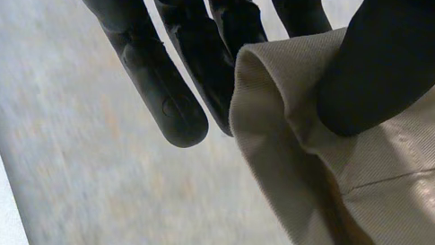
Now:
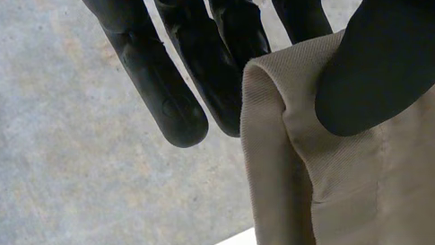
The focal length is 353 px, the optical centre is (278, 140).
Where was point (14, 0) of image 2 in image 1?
[117, 148]
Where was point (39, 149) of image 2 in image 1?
out of view
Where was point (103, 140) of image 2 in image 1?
out of view
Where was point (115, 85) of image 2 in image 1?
[189, 215]
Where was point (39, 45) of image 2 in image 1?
[132, 183]
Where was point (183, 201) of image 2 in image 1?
out of view
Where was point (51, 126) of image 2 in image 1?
out of view
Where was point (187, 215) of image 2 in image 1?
out of view
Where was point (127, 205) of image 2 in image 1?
out of view
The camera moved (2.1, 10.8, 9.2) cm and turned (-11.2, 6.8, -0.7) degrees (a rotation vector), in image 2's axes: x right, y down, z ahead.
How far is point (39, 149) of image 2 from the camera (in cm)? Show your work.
In image 1: out of view, so can't triangulate
Depth by eye ≈ 60.5 cm
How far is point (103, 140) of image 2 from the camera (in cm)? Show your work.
In image 1: out of view, so can't triangulate
Depth by eye ≈ 63.1 cm
